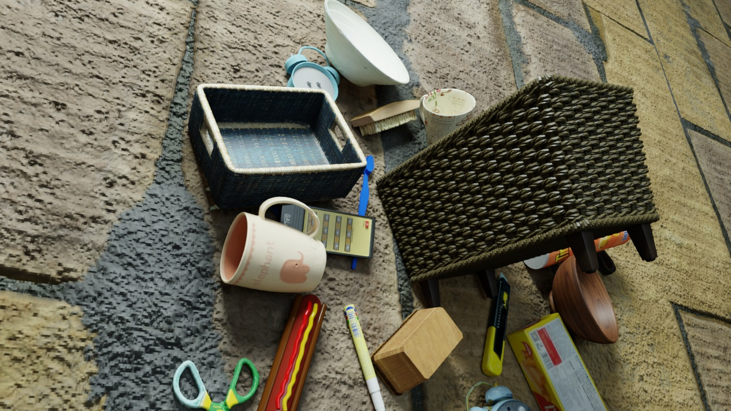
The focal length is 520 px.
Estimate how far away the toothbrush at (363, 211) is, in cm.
74.6
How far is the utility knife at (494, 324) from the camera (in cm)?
78.7
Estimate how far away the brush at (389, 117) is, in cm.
82.7
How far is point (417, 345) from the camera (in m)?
0.638
